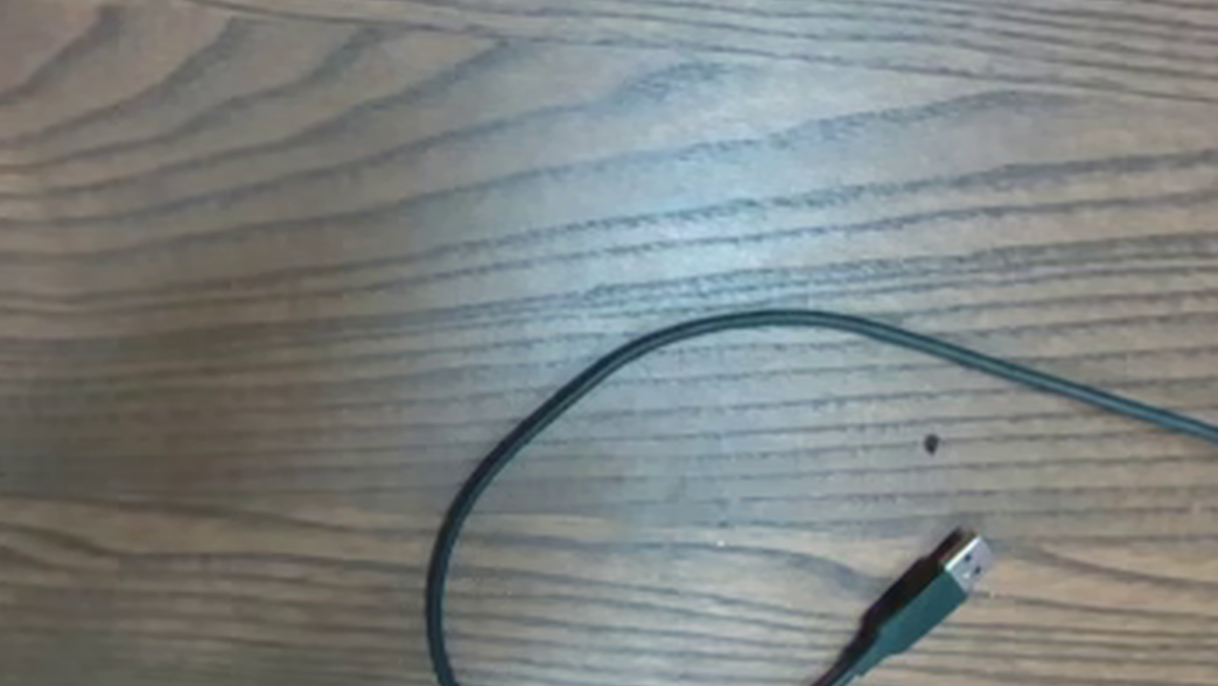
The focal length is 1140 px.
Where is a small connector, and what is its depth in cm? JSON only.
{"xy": [943, 575], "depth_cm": 31.1}
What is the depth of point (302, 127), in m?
0.281
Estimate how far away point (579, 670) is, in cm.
31.0
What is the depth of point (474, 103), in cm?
28.4
